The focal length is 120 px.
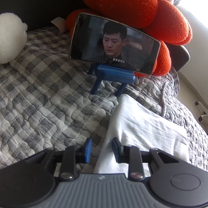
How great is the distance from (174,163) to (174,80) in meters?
0.57

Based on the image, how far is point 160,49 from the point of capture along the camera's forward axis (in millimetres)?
296

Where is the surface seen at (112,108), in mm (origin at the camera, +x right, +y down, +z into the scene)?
(17, 8, 222)

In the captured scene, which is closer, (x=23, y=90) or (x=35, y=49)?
(x=23, y=90)

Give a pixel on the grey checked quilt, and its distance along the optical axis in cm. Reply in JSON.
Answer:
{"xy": [31, 99], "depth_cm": 17.2}

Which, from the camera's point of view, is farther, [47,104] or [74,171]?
[47,104]

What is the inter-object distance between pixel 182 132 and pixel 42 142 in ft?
0.85

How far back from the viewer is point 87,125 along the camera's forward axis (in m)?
0.18

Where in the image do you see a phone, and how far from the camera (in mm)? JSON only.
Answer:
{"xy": [114, 43], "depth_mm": 176}

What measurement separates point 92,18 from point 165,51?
0.26 m

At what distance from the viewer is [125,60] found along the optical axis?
19.8cm

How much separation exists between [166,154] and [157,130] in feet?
0.39

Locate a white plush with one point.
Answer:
[2,43]

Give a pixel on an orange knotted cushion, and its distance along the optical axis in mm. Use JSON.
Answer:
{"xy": [151, 20], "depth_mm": 203}

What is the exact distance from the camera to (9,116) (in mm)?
143

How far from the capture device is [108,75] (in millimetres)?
186

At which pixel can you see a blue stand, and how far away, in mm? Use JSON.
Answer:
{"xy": [112, 75], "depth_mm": 189}

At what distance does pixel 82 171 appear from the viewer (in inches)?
5.53

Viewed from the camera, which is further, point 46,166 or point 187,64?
point 187,64

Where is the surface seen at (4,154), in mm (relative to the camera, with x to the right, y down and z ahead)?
(-137, 67, 109)

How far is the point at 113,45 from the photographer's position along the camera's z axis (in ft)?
0.58

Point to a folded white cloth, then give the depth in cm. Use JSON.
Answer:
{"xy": [143, 126], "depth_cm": 18.6}

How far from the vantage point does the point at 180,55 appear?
0.43 m
